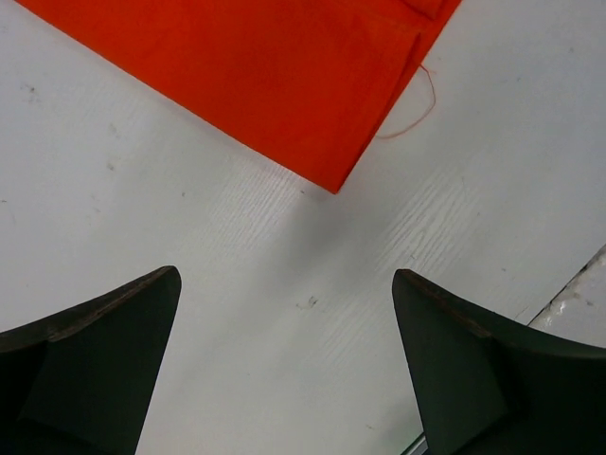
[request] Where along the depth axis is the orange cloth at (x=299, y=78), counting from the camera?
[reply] Approximately 25.5 cm
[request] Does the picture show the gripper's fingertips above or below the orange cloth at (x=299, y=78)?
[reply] Below
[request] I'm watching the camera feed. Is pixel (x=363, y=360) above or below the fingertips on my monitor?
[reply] Below
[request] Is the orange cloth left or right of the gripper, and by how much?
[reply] Right by 0.5 cm
